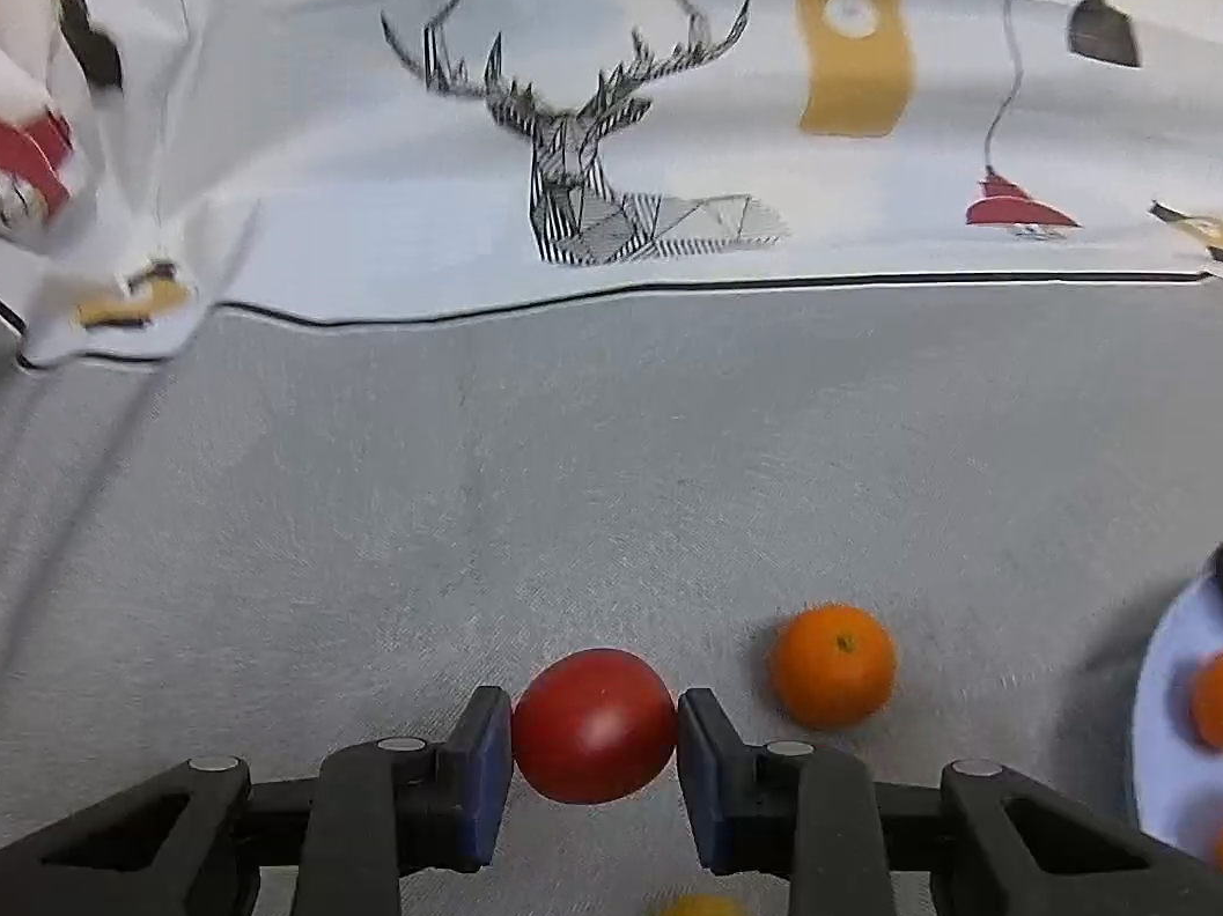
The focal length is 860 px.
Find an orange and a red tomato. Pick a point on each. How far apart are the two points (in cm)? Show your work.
Orange: at (832, 664), depth ≈ 24.6 cm
Red tomato: at (596, 726), depth ≈ 13.8 cm
Difference across the image ≈ 7.0 cm
Depth difference = 24.6 - 13.8 = 10.8 cm
Total distance = sqrt(difference across the image^2 + depth difference^2) = sqrt(7.0^2 + 10.8^2) = 12.9 cm
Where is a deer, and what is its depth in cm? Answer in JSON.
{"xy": [590, 174], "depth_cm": 42.4}
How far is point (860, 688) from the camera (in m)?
0.244
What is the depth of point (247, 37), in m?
0.364
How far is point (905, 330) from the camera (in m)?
0.368
